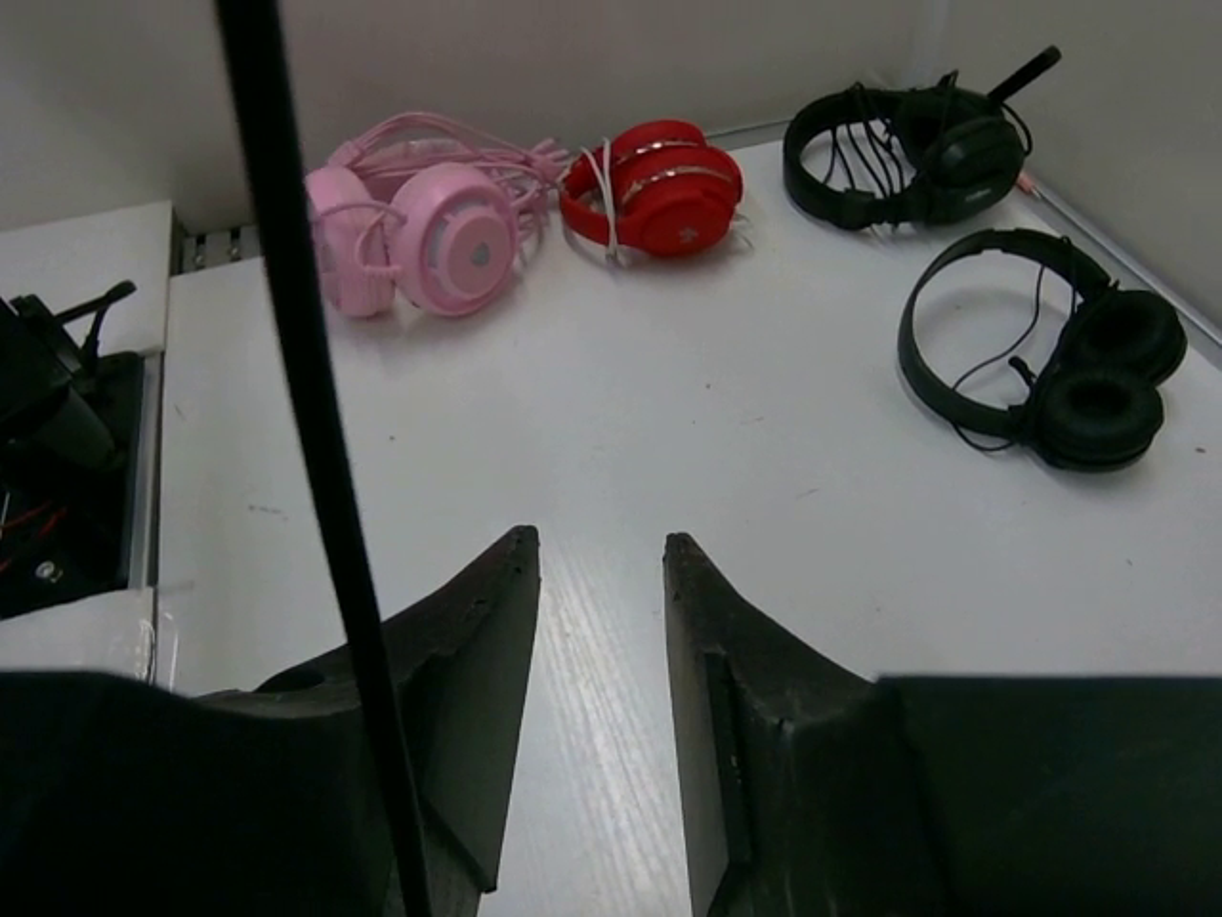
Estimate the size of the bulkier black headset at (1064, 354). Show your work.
Actual size ≈ 17.3 cm
Endpoints: (907, 301), (1155, 385)
Size in pixels = √((1155 − 907)² + (385 − 301)²) = 262 px
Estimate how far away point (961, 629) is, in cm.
40.2
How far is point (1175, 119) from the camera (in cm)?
55.5
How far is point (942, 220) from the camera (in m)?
0.597
